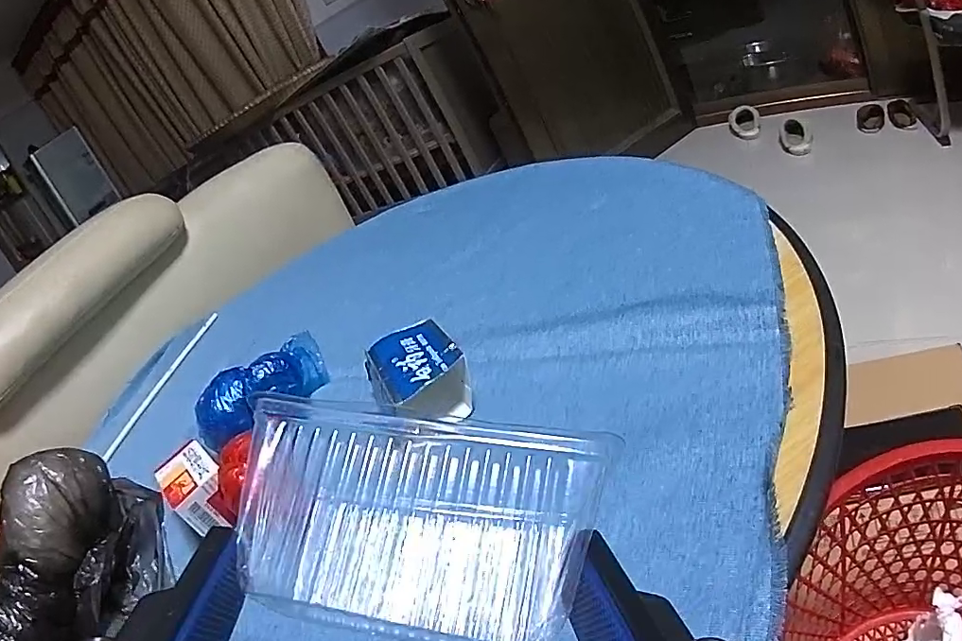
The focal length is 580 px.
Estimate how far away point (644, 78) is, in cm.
200.8
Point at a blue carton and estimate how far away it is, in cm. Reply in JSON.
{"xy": [422, 372], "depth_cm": 38.4}
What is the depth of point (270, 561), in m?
0.118
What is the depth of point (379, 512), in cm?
11.7
